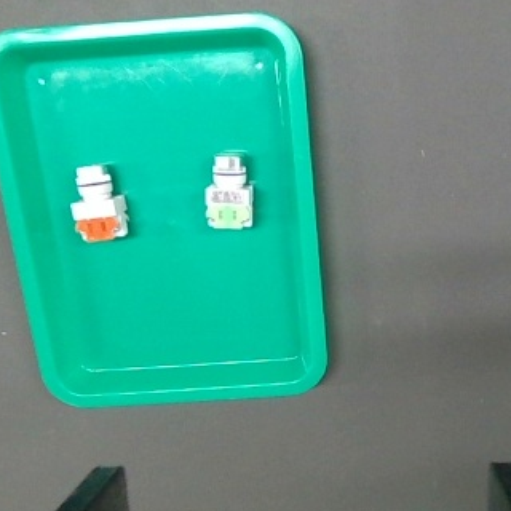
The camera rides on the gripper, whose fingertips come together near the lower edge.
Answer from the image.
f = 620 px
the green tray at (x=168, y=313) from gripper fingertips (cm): 44.7
